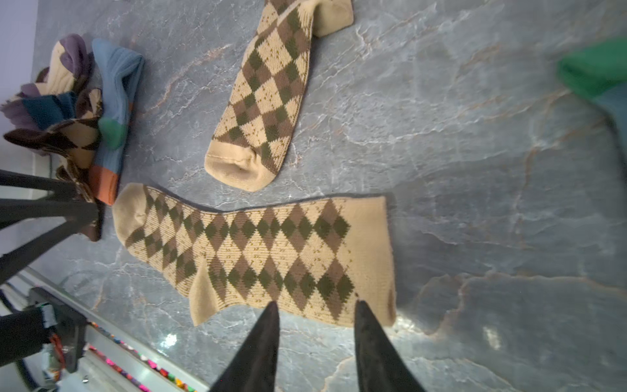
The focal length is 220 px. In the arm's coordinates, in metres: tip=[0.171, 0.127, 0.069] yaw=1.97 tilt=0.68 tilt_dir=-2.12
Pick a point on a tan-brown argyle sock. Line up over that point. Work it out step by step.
Tan-brown argyle sock: pixel (305, 255)
Where the gripper would land: (351, 280)
Error right in the image: about -0.033 m
Error up in the image: about 0.012 m
Image right, in the arm's axes = (cos(yaw), sin(yaw)) = (cos(1.97), sin(1.97)) = (-0.389, 0.921)
Image up, in the arm's axes = (-sin(yaw), cos(yaw)) = (-0.921, -0.389)
Move = error right * image right + error up * image up = -0.033 * (-0.389, 0.921) + 0.012 * (-0.921, -0.389) = (0.002, -0.035) m
New position = tip + move = (0.171, 0.127) + (0.002, -0.035) = (0.173, 0.092) m
Length of the move = sqrt(0.002^2 + (-0.035)^2) = 0.035 m
Lined up before moving (within 0.02 m)? 0.035 >= 0.02, so no
